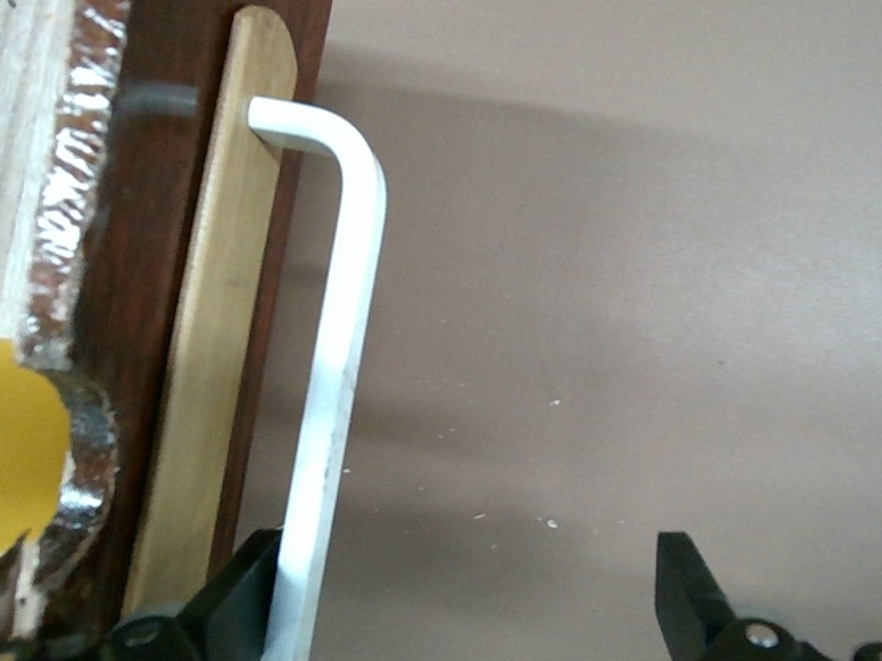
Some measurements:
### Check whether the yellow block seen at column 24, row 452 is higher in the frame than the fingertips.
Yes.

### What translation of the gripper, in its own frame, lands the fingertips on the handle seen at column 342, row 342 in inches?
Approximately 1.0 inches to the left, 2.5 inches up and 1.1 inches back.

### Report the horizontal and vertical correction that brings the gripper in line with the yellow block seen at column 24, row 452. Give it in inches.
The move is 3.6 inches to the left and 1.6 inches up.

